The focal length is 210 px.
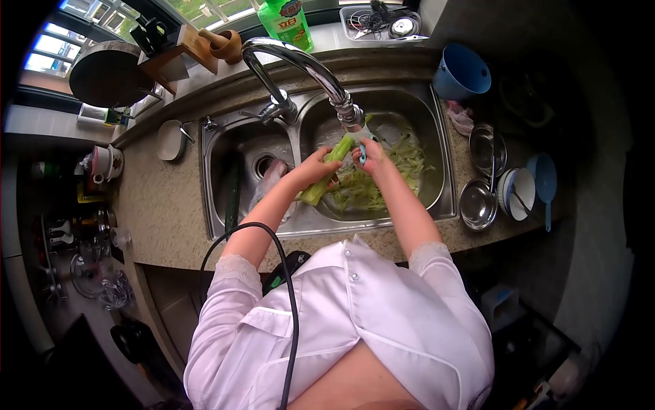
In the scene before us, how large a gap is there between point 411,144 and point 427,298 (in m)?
0.61

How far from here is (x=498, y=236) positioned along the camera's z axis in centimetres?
50.0

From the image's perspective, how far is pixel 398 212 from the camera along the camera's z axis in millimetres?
406

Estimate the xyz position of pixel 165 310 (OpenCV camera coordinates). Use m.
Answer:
(-0.869, 0.618, 0.823)

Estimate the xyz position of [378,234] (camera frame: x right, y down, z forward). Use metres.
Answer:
(0.157, 0.093, 0.549)

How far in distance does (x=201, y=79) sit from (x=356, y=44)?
1.607ft

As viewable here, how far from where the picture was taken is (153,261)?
0.67m

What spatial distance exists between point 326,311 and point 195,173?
620 mm

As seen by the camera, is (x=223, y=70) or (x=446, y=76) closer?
(x=446, y=76)

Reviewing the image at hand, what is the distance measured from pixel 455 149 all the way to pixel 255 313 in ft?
2.02

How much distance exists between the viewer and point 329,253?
38.4cm

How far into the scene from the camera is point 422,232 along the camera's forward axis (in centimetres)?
36.1

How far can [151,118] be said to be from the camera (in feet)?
1.91

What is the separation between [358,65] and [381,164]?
1.017ft

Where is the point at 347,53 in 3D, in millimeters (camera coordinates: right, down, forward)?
(75, -403, 472)

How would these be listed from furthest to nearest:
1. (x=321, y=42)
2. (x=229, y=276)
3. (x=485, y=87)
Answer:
1. (x=321, y=42)
2. (x=485, y=87)
3. (x=229, y=276)

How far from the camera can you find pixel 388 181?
428mm

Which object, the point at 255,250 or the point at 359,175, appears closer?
the point at 255,250

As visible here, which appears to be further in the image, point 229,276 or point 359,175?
point 359,175

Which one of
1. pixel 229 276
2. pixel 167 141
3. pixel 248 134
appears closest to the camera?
pixel 229 276

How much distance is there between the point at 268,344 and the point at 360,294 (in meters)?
0.13

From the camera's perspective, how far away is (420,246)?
1.144ft

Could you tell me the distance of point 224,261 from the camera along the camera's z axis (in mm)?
329
